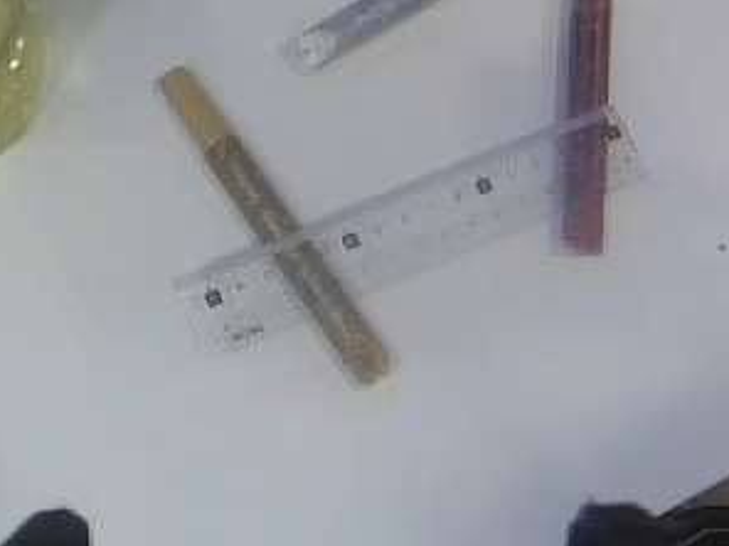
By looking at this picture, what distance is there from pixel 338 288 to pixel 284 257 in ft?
0.071

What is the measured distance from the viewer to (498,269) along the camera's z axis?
421 millimetres

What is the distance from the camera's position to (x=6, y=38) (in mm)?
376

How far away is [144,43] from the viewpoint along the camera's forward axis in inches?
17.04

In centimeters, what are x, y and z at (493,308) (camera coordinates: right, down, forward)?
(4.4, 1.2, 41.8)

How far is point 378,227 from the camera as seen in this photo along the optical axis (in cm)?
42.1

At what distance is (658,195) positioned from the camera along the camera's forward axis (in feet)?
1.421

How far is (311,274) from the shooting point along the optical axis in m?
0.410

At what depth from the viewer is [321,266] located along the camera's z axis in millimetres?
412

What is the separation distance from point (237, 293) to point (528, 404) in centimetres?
10.5

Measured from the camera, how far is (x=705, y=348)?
0.420 metres

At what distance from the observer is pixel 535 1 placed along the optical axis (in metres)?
0.449

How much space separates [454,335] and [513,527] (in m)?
0.066

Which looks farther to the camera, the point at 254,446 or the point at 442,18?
the point at 442,18

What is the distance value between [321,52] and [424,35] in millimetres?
40

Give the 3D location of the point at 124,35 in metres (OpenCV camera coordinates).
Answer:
(-0.087, -0.086, 0.433)

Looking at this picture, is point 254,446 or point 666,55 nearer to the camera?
point 254,446

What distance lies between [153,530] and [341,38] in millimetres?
182

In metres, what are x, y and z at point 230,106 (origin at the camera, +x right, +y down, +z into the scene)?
(-0.048, -0.059, 0.429)

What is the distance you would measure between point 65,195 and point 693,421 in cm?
22.7
